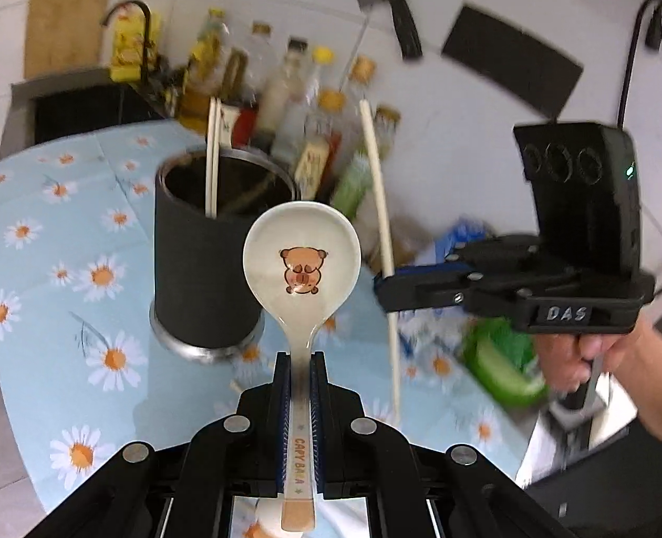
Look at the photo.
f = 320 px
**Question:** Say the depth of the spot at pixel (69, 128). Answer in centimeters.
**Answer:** Around 67.7 centimeters

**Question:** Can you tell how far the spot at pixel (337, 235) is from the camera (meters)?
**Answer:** Around 0.117 meters

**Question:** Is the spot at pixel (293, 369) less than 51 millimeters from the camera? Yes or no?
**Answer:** No

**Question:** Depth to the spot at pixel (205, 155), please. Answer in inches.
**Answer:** Around 9.4 inches

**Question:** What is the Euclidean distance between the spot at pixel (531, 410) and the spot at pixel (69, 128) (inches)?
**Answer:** Around 51.2 inches

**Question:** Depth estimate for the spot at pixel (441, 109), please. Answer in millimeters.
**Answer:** Around 380 millimeters

